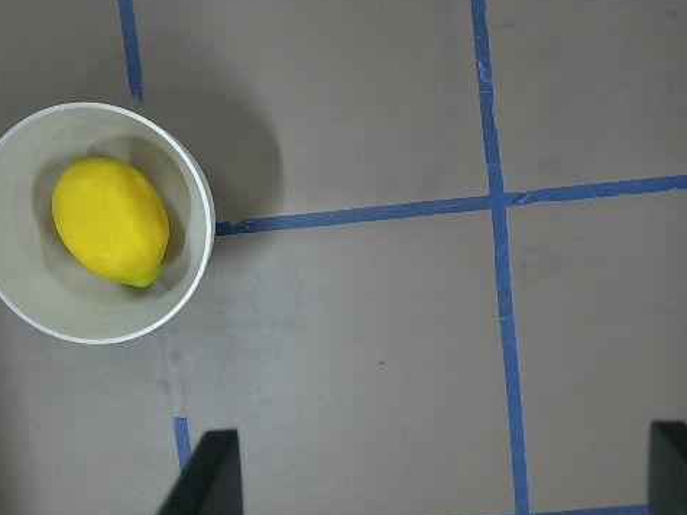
Prompt: Please tell me the depth of the lemon at (x=110, y=220) as seen from the camera.
A: 1.306 metres
B: 0.429 metres
C: 0.748 metres
D: 2.279 metres
Response: B: 0.429 metres

Prompt: Tell me whether the bowl at (x=12, y=277) sits left of the fingers.
A: Yes
B: No
Response: A: Yes

Prompt: How far must the arm move sideways so the gripper is aligned with the lemon at (x=110, y=220)?
A: left 0.193 metres
B: right 0.193 metres
Response: A: left 0.193 metres

